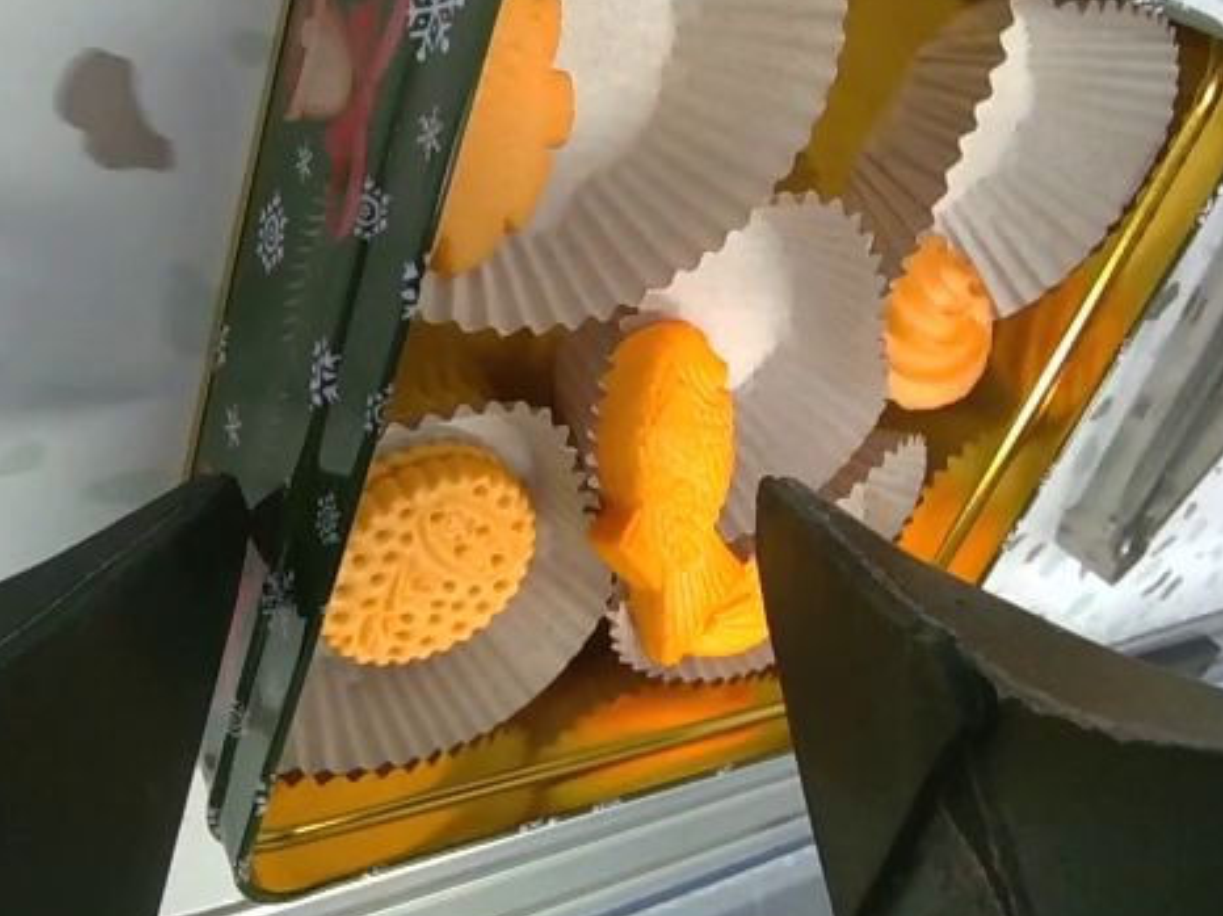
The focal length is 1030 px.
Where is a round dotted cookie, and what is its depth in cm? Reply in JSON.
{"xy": [444, 523], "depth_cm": 17.0}
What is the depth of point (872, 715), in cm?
9.7
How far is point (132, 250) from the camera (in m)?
0.152
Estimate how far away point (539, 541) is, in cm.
18.7
